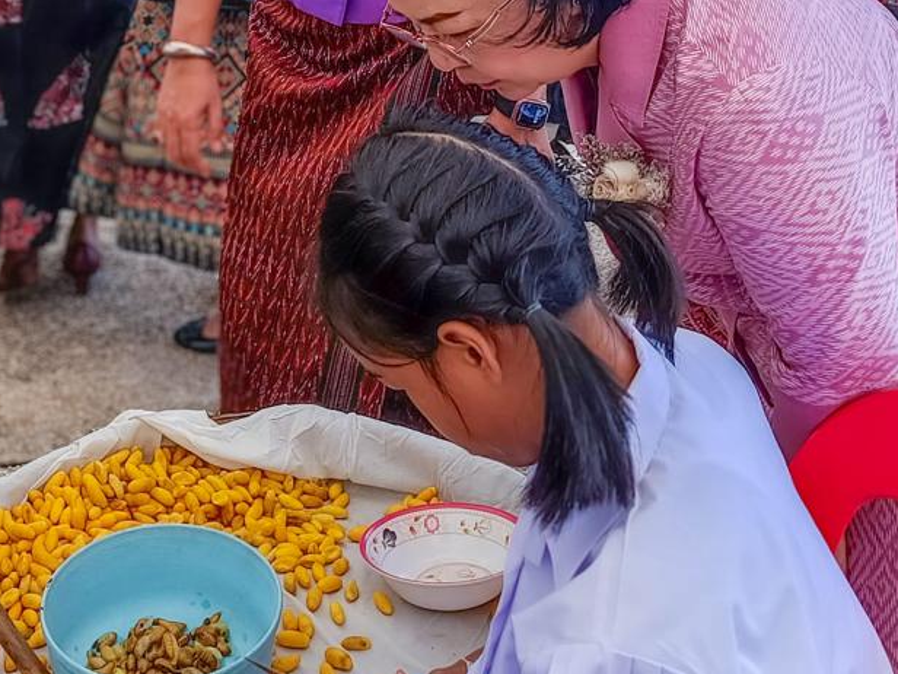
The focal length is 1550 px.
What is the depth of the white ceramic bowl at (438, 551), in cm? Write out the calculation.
Edges: (360, 553), (508, 553)
Real span ≈ 16.7 cm
Span in the image = 508 - 360 = 148 px
Distance = focal length × real span / span in the image = 1550 × 16.7 / 148 = 174.9 cm
